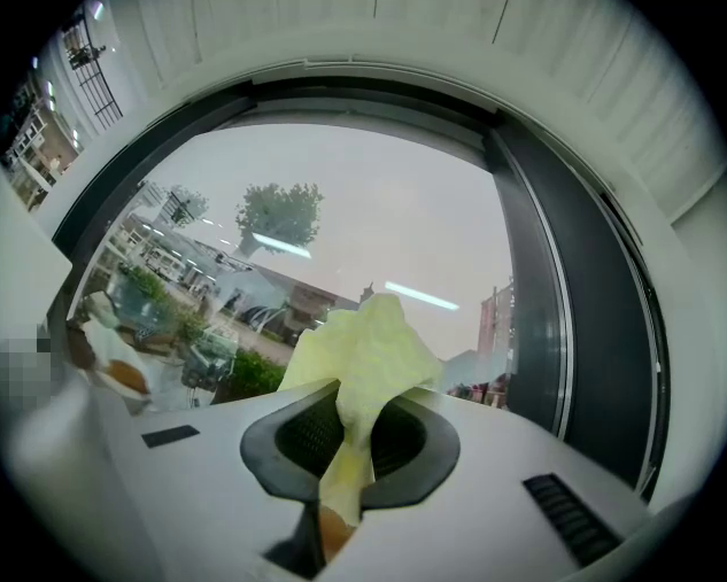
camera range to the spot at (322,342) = 10.1 cm
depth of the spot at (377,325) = 8.7 cm
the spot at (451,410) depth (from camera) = 6.4 cm
